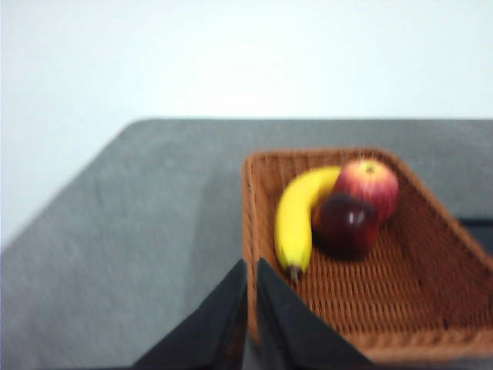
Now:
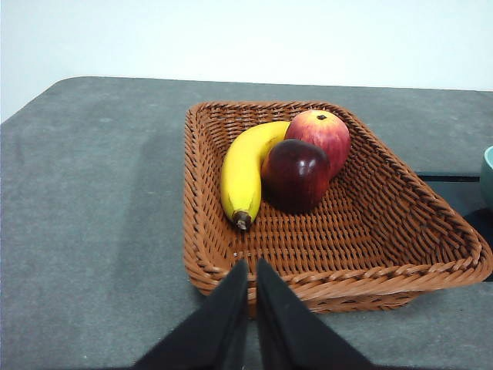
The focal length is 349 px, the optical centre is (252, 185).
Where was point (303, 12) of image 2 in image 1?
[352, 52]
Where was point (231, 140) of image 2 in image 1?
[283, 187]
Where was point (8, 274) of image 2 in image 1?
[95, 313]
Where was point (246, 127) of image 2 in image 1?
[297, 174]
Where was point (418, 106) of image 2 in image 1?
[473, 141]
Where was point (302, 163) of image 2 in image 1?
[351, 219]
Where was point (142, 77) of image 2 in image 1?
[201, 117]
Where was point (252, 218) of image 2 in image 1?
[303, 270]
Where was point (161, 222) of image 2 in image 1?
[220, 266]
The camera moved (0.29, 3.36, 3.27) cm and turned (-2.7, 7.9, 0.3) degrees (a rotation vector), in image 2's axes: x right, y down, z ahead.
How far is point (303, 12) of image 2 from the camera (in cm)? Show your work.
Same point in image 1: (352, 52)
Lens distortion: small
With the camera's turn undone = (352, 52) rotated by (2.7, -7.9, -0.3) degrees = (302, 37)
Disparity in y = 37 - 12 = 25 px
Pixels from centre = 37 - 185 = -148 px
Depth = (focal length * move down - pixels from centre * move ahead) / disparity = (349 * 3.36 - (-148) * 3.27) / 25 = (1172.64 - (-483.96)) / 25 = 1656.6 / 25 = 66.3 cm
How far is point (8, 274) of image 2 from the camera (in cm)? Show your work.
Same point in image 1: (95, 313)
Lens distortion: small
With the camera's turn undone = (95, 313) rotated by (2.7, -7.9, -0.3) degrees = (37, 304)
Disparity in y = 304 - 274 = 30 px
Pixels from centre = 304 - 185 = 119 px
Depth = (focal length * move down - pixels from centre * move ahead) / disparity = (349 * 3.36 - 119 * 3.27) / 30 = (1172.64 - 389.13) / 30 = 783.51 / 30 = 26.1 cm
